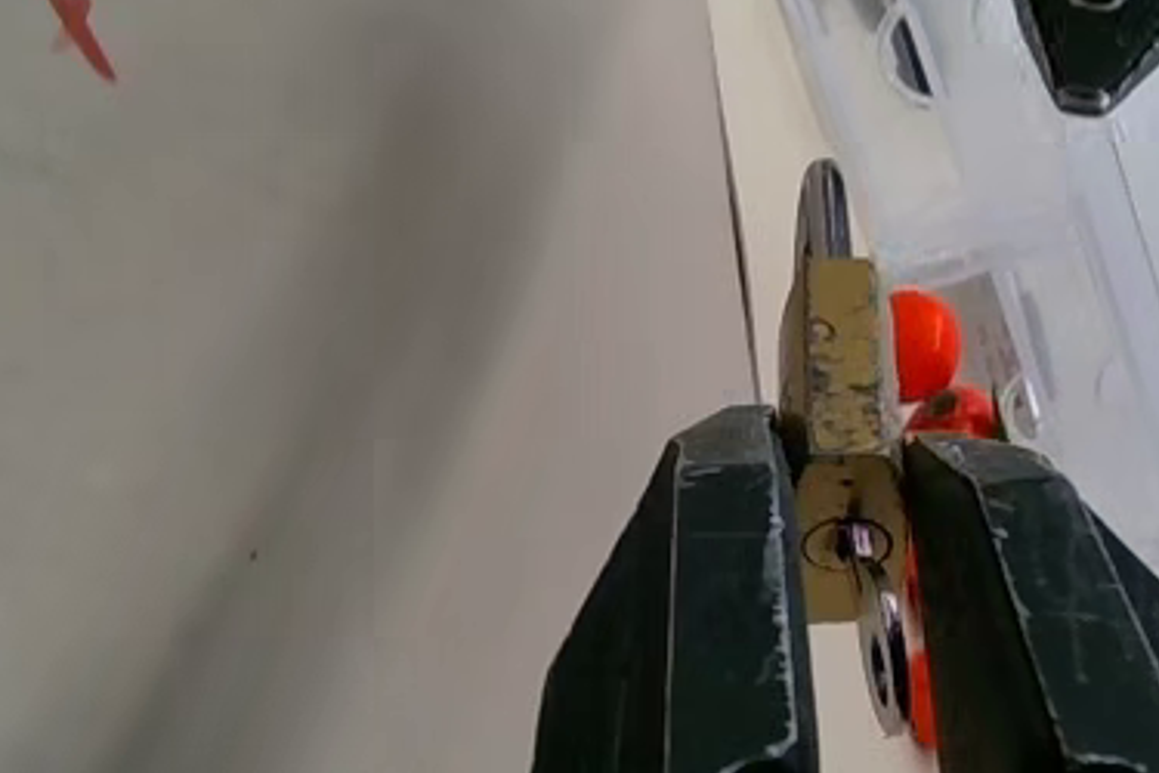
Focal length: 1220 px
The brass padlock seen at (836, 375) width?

1.0 centimeters

